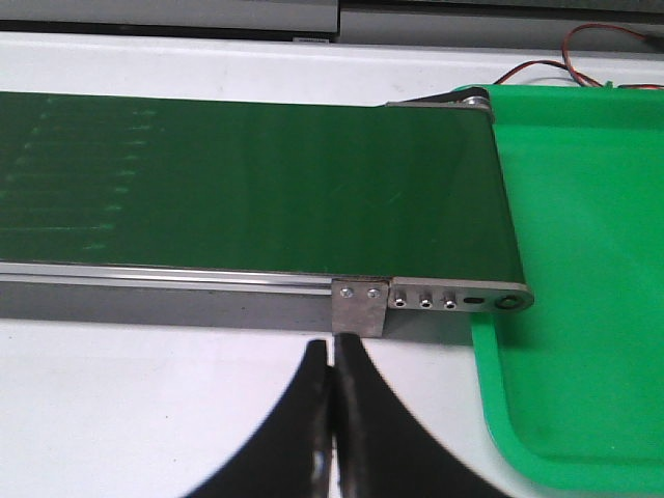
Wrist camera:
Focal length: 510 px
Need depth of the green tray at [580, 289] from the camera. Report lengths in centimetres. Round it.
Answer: 36
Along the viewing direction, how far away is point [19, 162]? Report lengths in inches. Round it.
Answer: 13
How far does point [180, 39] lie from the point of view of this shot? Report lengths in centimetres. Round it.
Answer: 54
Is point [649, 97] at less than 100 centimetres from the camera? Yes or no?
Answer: Yes.
